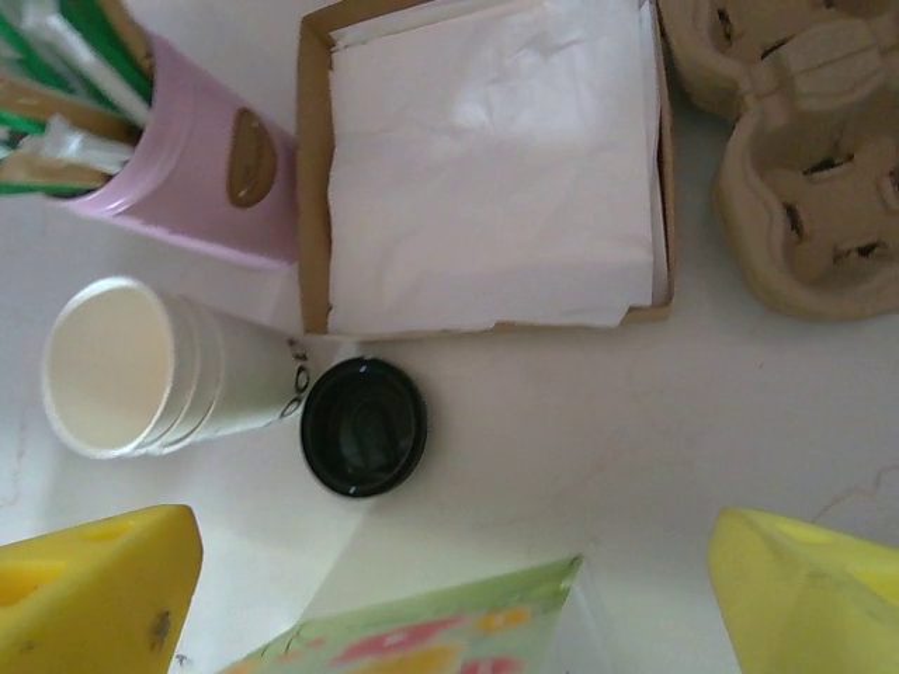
> Write the position of the pink cup relative to the camera as x, y, z, in meters, using the axes x forward, y right, z up.
(0.302, -0.132, 0.085)
> so where's the cardboard carrier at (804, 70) relative to the camera? x, y, z please, in meters, axes x forward, y right, z up.
(0.236, 0.154, 0.115)
